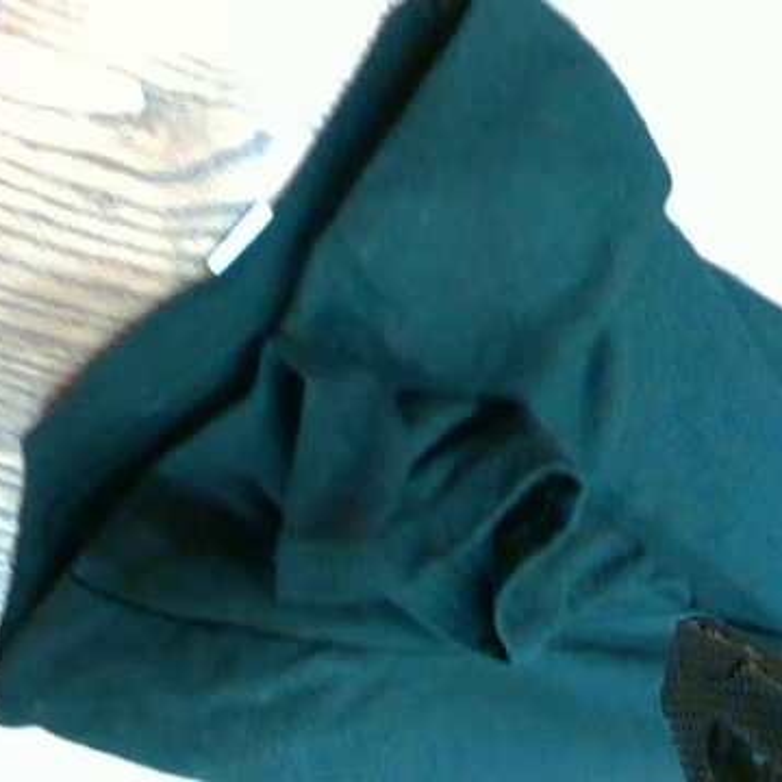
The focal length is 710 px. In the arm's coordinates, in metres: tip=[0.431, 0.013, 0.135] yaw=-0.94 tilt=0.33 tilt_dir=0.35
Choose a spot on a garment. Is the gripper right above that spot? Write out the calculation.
Garment: at (470, 444)
Spot straight below the gripper: (293, 440)
Offset right in the picture ≈ 0.059 m
Offset up in the picture ≈ -0.002 m
Picture right, in the arm's axes = (cos(yaw), sin(yaw)) = (cos(-0.94), sin(-0.94)) = (0.590, -0.808)
Picture up, in the arm's axes = (-sin(yaw), cos(yaw)) = (0.808, 0.590)
Move = offset right * picture right + offset up * picture up = 0.059 * (0.590, -0.808) + (-0.002) * (0.808, 0.590) = (0.033, -0.049) m
New position = tip + move = (0.431, 0.013) + (0.033, -0.049) = (0.464, -0.036) m
Distance to move = sqrt(0.033^2 + (-0.049)^2) = 0.059 m
Lined up (within 0.02 m)? 0.059 >= 0.02, so no
